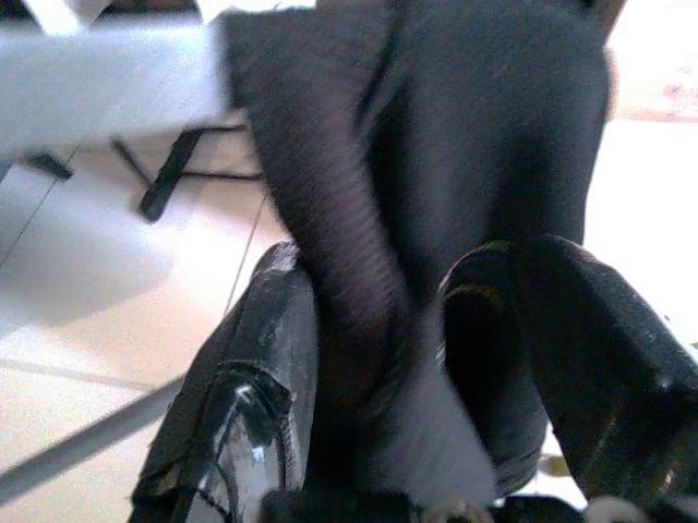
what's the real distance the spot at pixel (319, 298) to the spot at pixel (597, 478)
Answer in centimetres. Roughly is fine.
5
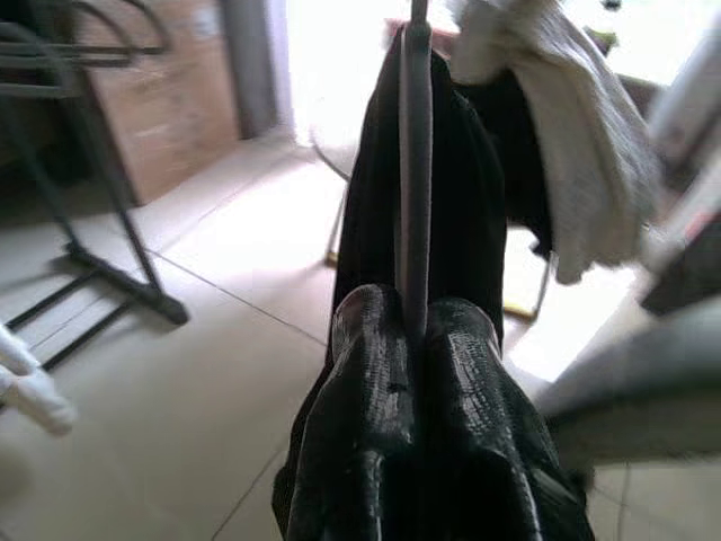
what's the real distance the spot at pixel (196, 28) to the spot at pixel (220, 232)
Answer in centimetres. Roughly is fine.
49
